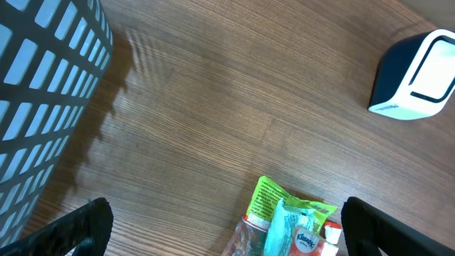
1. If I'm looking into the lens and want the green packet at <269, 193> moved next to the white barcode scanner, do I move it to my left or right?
left
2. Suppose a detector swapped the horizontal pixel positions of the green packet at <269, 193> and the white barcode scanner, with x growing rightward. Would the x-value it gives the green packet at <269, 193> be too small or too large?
too large
